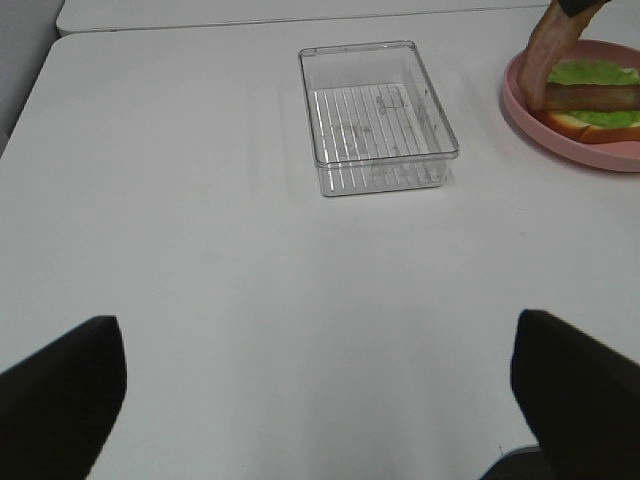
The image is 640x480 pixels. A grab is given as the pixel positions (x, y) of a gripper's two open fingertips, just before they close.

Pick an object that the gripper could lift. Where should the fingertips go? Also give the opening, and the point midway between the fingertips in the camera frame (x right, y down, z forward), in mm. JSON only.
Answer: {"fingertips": [[291, 146], [329, 128]], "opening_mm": 48, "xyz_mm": [-7, -85, 520]}

